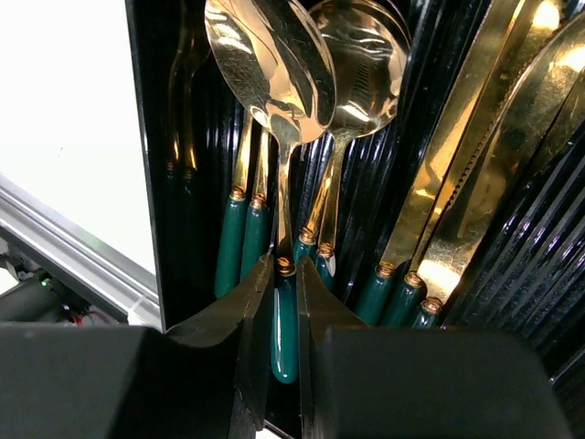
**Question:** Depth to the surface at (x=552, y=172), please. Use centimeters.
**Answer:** I'd say 11.2 centimeters.

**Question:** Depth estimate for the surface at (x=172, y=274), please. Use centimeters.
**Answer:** 18.1 centimeters or so.

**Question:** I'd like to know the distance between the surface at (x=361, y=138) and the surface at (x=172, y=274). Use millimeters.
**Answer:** Estimated: 116 millimeters.

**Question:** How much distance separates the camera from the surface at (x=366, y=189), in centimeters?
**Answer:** 14.3 centimeters.

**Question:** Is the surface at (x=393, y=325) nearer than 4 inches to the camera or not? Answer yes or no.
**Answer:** no

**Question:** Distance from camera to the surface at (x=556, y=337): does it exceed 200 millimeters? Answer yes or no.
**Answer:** no

